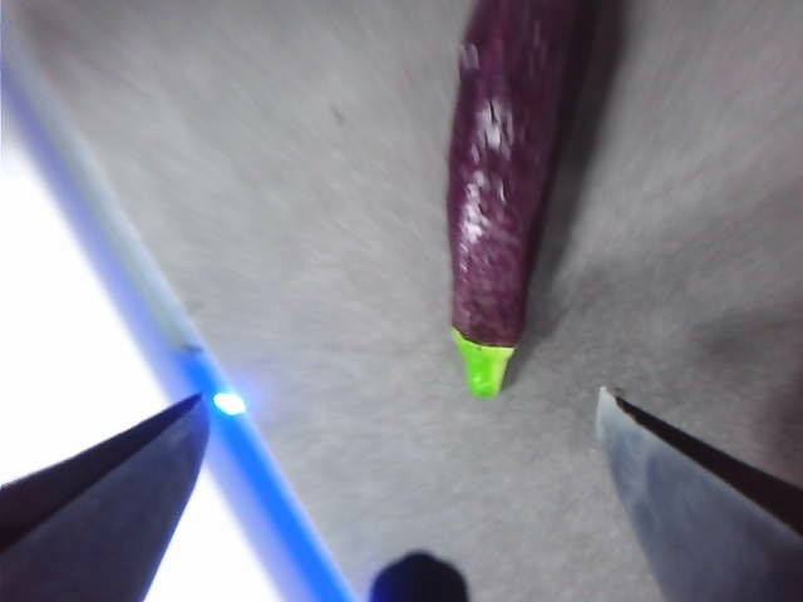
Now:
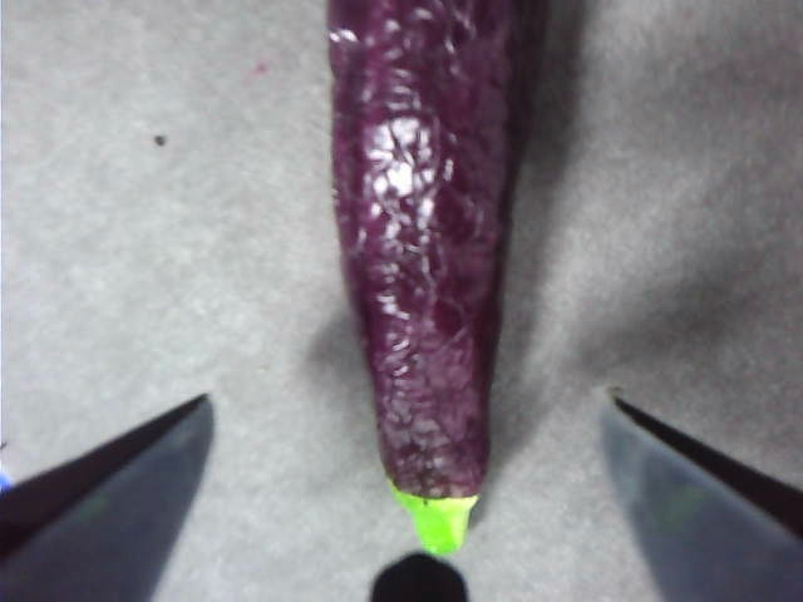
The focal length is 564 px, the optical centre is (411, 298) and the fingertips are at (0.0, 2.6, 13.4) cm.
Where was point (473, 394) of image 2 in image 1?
[518, 276]
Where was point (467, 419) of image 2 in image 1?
[512, 293]
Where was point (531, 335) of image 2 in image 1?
[560, 258]
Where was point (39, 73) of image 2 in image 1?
[266, 65]
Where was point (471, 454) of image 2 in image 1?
[512, 319]
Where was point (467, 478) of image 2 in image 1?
[508, 335]
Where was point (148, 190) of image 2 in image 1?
[326, 146]
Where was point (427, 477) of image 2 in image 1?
[481, 327]
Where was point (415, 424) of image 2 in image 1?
[479, 290]
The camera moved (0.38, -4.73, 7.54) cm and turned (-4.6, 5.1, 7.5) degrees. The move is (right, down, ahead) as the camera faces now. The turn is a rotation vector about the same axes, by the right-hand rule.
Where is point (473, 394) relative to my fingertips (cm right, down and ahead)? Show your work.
Match in image 1: (518, 276)
Lens distortion: small
Corrected for the turn = (518, 276) rotated by (4.6, -5.1, -7.5) degrees = (461, 221)
Parallax in y = 221 - 394 = -173 px
Pixels from centre = 221 - 298 = -77 px
Depth = (focal length * move down - pixels from centre * move ahead) / parallax = (564 * (-4.73) - (-77) * 7.54) / (-173) = (-2667.72 - (-580.58)) / (-173) = -2087.14 / (-173) = 12.1 cm
Right of the camera = (x - centre x) * depth / focal length = (473 - 411) * 12.1 / 564 = 1.3 cm
Down from the camera = (y - centre y) * depth / focal length = (394 - 298) * 12.1 / 564 = 2.1 cm
Offset = (right, down, depth) - fingertips = (1.3, 2.1, 12.1) - (0.0, 2.6, 13.4) = (1.3, -0.5, -1.3) cm
If I closed now, would that point be between the fingertips? yes
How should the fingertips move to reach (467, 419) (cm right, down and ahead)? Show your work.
Match in image 1: (512, 293)
Lens distortion: small
Corrected for the turn = (512, 293) rotated by (4.6, -5.1, -7.5) degrees = (457, 238)
Parallax in y = 238 - 419 = -181 px
Pixels from centre = 238 - 298 = -60 px
Depth = (focal length * move down - pixels from centre * move ahead) / parallax = (564 * (-4.73) - (-60) * 7.54) / (-181) = (-2667.72 - (-452.4)) / (-181) = -2215.32 / (-181) = 12.2 cm
Right of the camera = (x - centre x) * depth / focal length = (467 - 411) * 12.2 / 564 = 1.2 cm
Down from the camera = (y - centre y) * depth / focal length = (419 - 298) * 12.2 / 564 = 2.6 cm
Offset = (right, down, depth) - fingertips = (1.2, 2.6, 12.2) - (0.0, 2.6, 13.4) = (1.2, 0.0, -1.2) cm
If I closed now, would that point be between the fingertips? yes
